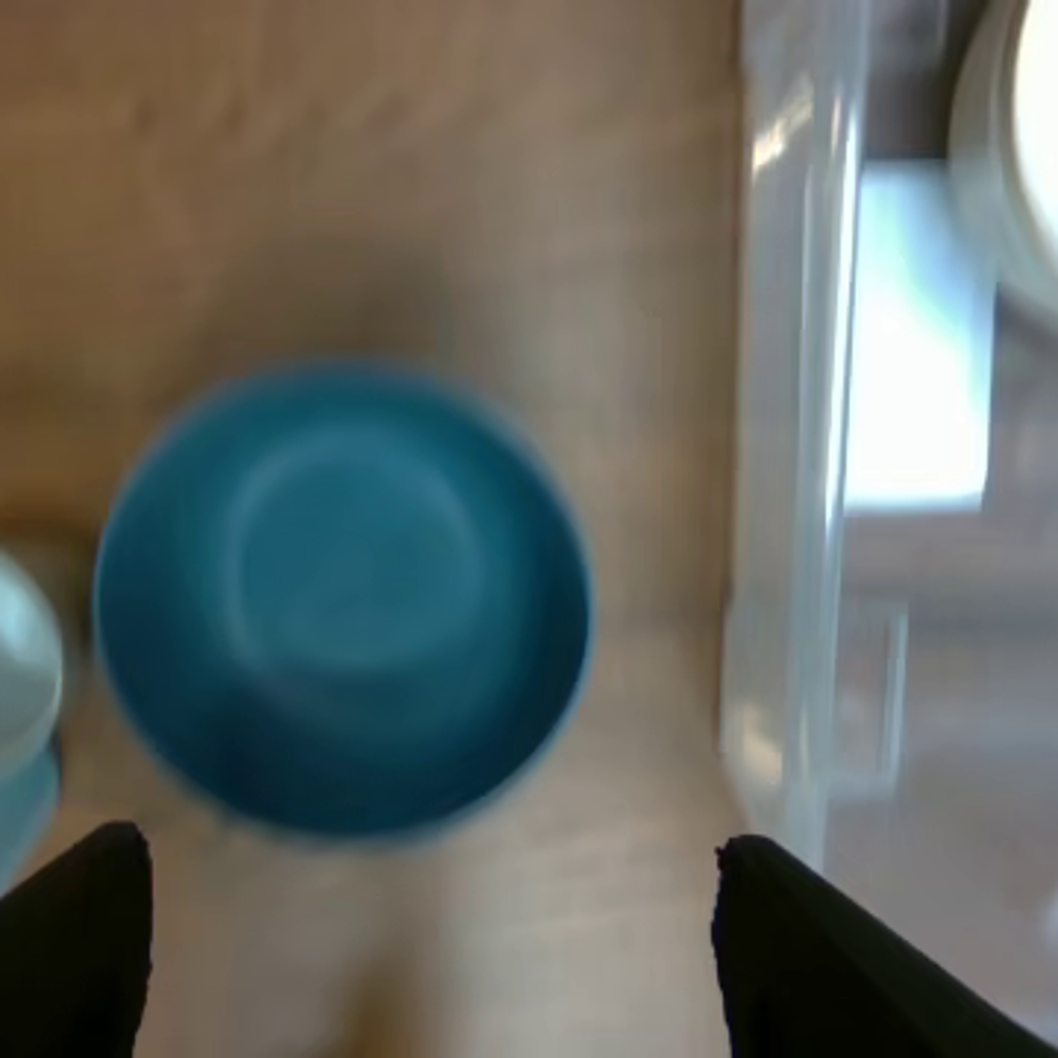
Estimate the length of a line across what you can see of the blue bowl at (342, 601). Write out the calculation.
Actual size ~ 16.6 cm
Edge pixels: (171, 430), (516, 775)
Size in pixels = sqrt((516 - 171)**2 + (775 - 430)**2) = 488 px
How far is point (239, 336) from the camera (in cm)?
36.7
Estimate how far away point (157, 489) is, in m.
0.33
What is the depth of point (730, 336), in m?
0.36
